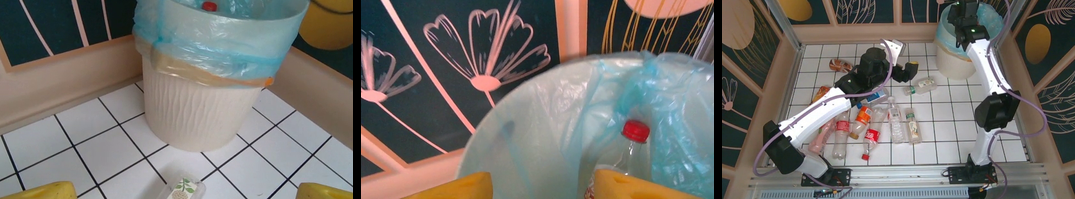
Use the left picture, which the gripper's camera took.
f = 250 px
The distance from the fingertips to the bin @ <203, 106> is 32 centimetres.
